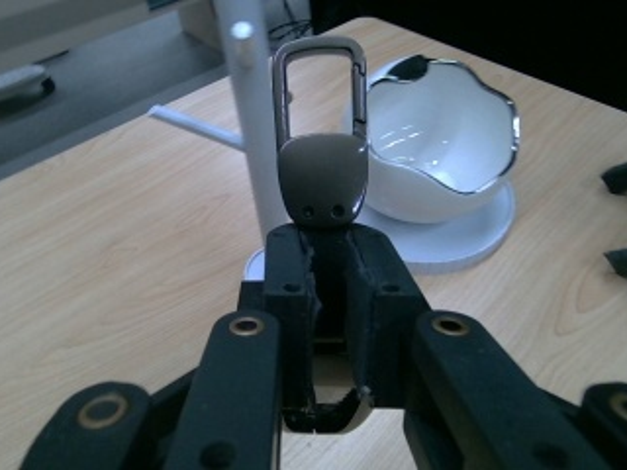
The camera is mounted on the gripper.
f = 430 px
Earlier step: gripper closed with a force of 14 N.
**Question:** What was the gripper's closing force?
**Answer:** The gripper closed with a force of 14 N.

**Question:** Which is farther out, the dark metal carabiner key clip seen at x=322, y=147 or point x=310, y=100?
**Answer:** point x=310, y=100

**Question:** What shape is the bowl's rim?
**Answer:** Wavy, like petals

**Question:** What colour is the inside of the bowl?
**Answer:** The inside of the bowl is white.

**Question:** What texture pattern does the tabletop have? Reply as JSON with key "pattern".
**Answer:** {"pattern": "wood grain"}

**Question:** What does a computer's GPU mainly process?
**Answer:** Graphics and parallel computations

